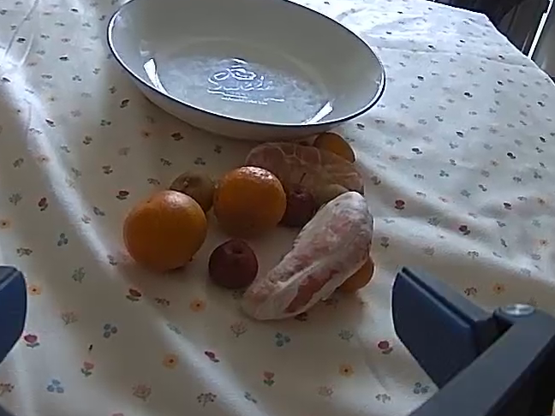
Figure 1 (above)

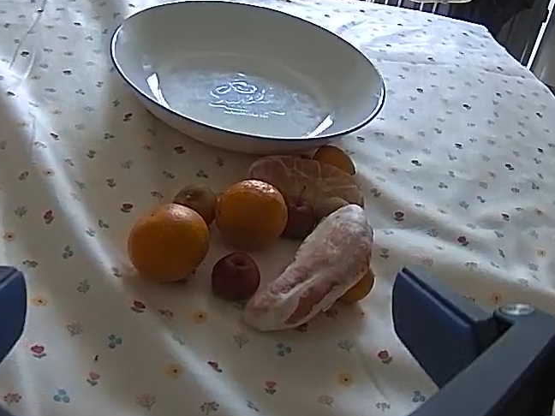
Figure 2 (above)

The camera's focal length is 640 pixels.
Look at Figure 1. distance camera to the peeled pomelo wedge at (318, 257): 302 mm
